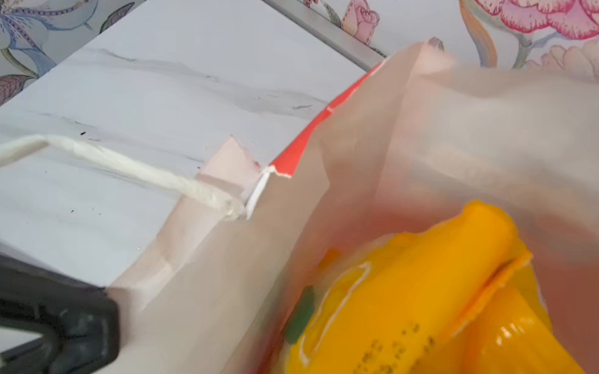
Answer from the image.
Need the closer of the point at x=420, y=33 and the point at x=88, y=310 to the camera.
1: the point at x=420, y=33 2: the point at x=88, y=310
2
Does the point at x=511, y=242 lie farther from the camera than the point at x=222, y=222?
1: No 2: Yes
1
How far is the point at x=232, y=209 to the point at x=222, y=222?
0.5 centimeters
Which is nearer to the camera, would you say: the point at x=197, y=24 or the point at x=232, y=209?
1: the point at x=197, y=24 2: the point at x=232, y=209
2
